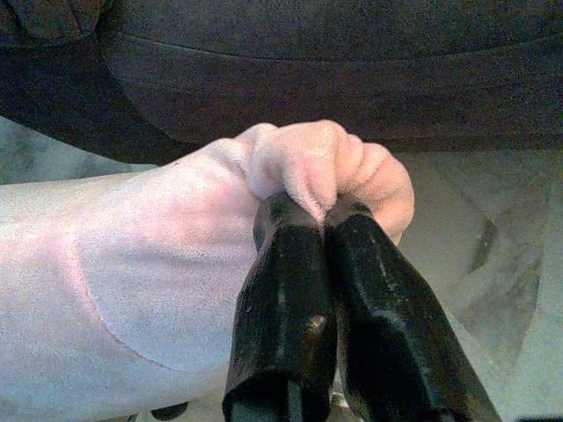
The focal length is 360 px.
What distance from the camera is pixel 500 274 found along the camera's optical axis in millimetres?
630

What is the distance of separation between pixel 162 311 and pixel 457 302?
636mm

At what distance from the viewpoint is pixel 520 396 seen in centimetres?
58.2

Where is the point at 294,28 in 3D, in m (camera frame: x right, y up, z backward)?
(0.010, 0.143, -0.285)

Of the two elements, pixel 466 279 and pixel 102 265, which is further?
pixel 466 279

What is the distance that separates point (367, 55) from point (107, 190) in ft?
0.786

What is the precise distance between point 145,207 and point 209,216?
0.074 ft

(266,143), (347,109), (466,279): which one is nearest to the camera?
(266,143)

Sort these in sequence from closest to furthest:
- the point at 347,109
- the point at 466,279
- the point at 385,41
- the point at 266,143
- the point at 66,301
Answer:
the point at 266,143
the point at 66,301
the point at 385,41
the point at 347,109
the point at 466,279

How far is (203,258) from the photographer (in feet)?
0.375

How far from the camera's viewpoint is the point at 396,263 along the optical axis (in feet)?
0.212

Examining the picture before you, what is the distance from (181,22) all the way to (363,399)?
31.0cm

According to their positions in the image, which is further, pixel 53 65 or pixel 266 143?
pixel 53 65

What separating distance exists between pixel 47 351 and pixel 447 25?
320mm

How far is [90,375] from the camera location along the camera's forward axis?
139 mm

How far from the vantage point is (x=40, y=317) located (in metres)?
0.130

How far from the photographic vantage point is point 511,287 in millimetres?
623

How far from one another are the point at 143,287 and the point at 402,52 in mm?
271

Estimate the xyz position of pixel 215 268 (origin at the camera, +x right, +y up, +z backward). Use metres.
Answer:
(-0.021, -0.020, -0.114)

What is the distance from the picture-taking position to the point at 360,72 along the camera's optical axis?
308 millimetres

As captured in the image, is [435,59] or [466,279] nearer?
[435,59]

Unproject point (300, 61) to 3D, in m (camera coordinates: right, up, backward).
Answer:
(0.016, 0.124, -0.302)

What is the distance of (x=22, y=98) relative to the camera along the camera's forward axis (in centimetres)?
37.2
